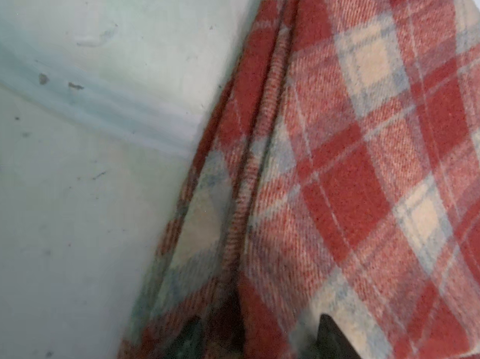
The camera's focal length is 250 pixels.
(1) What's the left-right separation from the fingertips to the cloth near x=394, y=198? Answer in inches. No need to be exact.
Solution: 3 inches to the right, more or less.
(2) To center the gripper's aim on the cloth, which vertical direction in the camera picture?
Solution: Move up in the image.
(3) Estimate depth: the cloth. Answer in inches. No need to be exact.
Solution: Roughly 5 inches.
